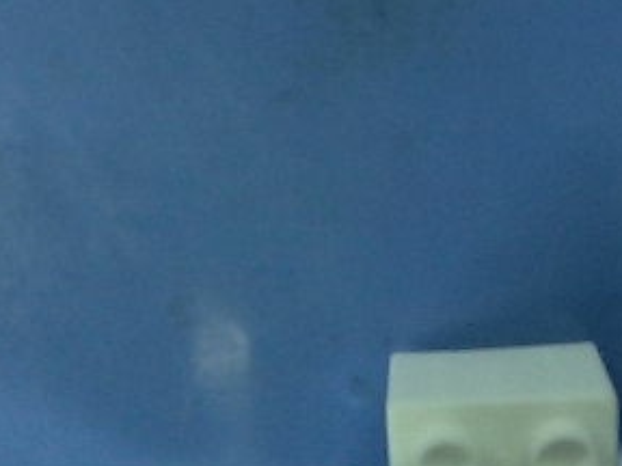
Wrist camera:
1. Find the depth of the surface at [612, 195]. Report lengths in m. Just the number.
0.154
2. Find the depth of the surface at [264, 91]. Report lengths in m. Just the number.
0.157
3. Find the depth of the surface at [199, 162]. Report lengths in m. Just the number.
0.160
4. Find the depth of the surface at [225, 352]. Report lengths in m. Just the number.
0.166
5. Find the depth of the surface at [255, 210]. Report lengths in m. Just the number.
0.161
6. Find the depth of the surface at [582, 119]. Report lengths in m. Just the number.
0.152
